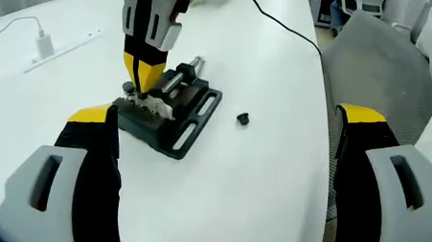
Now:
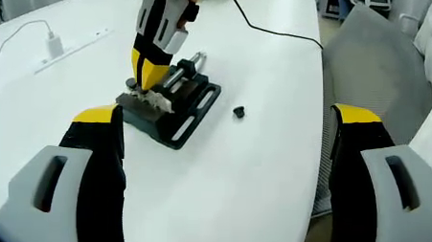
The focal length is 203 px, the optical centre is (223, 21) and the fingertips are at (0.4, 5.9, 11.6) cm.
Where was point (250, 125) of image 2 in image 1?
[253, 132]
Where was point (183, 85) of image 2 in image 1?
[182, 90]
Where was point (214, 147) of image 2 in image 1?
[216, 155]
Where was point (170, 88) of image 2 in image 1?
[169, 93]
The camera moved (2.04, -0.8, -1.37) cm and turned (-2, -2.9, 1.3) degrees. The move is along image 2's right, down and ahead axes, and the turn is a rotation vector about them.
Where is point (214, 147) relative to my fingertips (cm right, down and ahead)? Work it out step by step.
Same point in image 1: (216, 155)
Lens distortion: too large to triangulate
Estimated depth ≈ 23.5 cm
Right of the camera ≈ -1.2 cm
Down from the camera ≈ 17.0 cm
Offset = (right, down, depth) - fingertips = (-1.2, 17.0, 23.5) - (0.4, 5.9, 11.6) = (-1.6, 11.1, 11.9) cm
Between the fingers? no
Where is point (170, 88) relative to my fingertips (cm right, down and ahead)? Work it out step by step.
Same point in image 1: (169, 93)
Lens distortion: small
With the camera's turn undone = (169, 93) rotated by (2, 2.9, -1.3) degrees = (182, 85)
Parallax in x = 182 - 170 = 12 px
Pixels from centre = 182 - 223 = -41 px
Depth = (focal length * move right - pixels from centre * move ahead) / parallax = (203 * 2.04 - (-41) * (-1.37)) / 12 = (414.12 - 56.17) / 12 = 357.95 / 12 = 29.8 cm
Right of the camera ≈ -8.4 cm
Down from the camera ≈ 10.5 cm
Offset = (right, down, depth) - fingertips = (-8.4, 10.5, 29.8) - (0.4, 5.9, 11.6) = (-8.8, 4.6, 18.2) cm
Between the fingers? no
